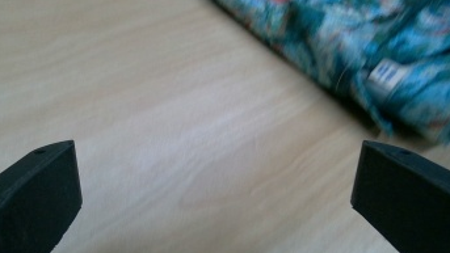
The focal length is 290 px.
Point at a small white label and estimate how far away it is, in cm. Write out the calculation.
Position in the image: (388, 72)
Edge pixels: (378, 64), (398, 83)
Size in the image = sqrt((398 - 378)**2 + (83 - 64)**2) = 28 px
Real size ~ 1.5 cm
Depth = focal length * real size / size in the image = 290 * 1.5 / 28 = 15.5 cm
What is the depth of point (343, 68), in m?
0.169
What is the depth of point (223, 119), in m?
0.162
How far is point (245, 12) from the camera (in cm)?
20.5
